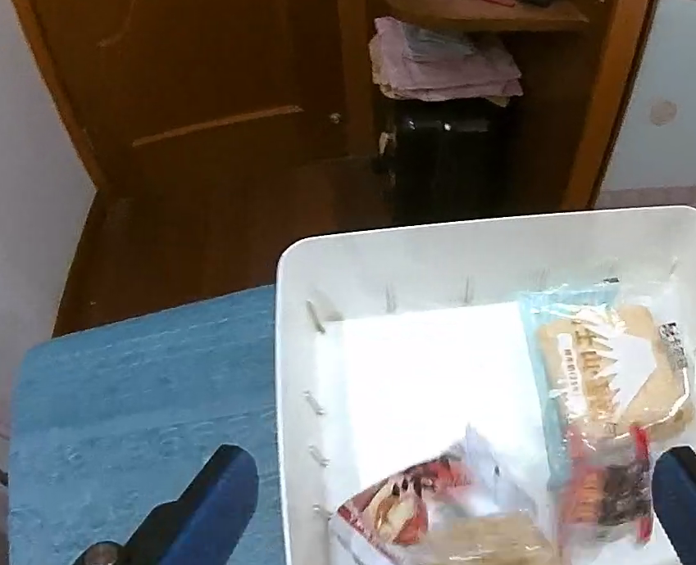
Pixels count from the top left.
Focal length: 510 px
The depth of the point at (476,28) is 25.8 inches.
The estimated depth of the point at (178,312) from the camera is 16.5 inches.
Looking through the camera, the point at (175,150) is about 57.1 inches away.
